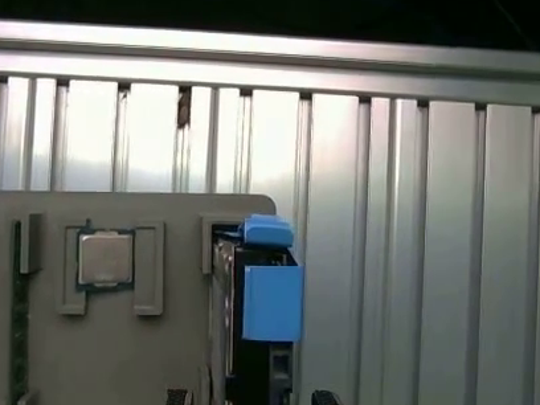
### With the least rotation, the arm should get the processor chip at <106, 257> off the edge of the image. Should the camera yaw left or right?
Right

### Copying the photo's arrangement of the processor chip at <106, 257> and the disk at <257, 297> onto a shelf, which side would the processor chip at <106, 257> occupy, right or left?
Left

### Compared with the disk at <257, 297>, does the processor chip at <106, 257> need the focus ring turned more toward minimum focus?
No

